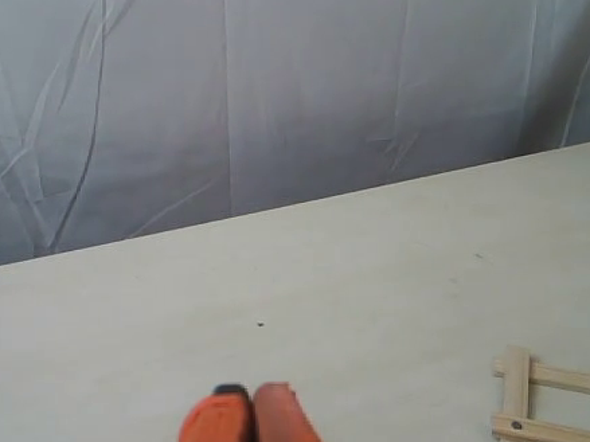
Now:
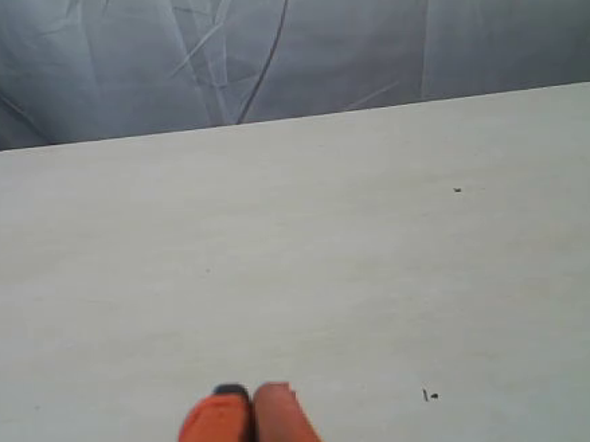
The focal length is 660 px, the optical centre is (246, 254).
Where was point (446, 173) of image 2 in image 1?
[250, 305]
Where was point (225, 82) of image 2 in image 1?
[40, 197]
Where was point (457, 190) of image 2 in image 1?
[260, 324]
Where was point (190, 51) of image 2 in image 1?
[0, 172]
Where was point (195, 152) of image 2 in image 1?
[12, 293]
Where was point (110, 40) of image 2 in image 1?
out of view
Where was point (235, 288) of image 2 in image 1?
out of view
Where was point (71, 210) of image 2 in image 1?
out of view
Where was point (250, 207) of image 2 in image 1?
[70, 362]
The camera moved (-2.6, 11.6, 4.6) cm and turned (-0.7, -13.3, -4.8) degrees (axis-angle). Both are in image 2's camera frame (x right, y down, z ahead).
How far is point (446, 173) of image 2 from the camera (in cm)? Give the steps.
Same point in image 1: (250, 305)
Lens distortion: small
With the camera's turn undone = (250, 305) rotated by (0.7, 13.3, 4.8) degrees = (402, 305)
Parallax in y = 305 − 173 = 132 px
Pixels from centre = 305 − 254 = 51 px
Depth = (focal length × move down − pixels from centre × move ahead) / parallax = (660 × 11.6 − 51 × 4.6) / 132 = (7656 − 234.6) / 132 = 7421.4 / 132 = 56.2 cm
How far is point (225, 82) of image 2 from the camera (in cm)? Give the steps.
Same point in image 1: (40, 197)
Lens distortion: small
With the camera's turn undone = (40, 197) rotated by (0.7, 13.3, 4.8) degrees = (205, 181)
Parallax in y = 181 − 82 = 99 px
Pixels from centre = 181 − 254 = -73 px
Depth = (focal length × move down − pixels from centre × move ahead) / parallax = (660 × 11.6 − (-73) × 4.6) / 99 = (7656 − (-335.8)) / 99 = 7991.8 / 99 = 80.7 cm
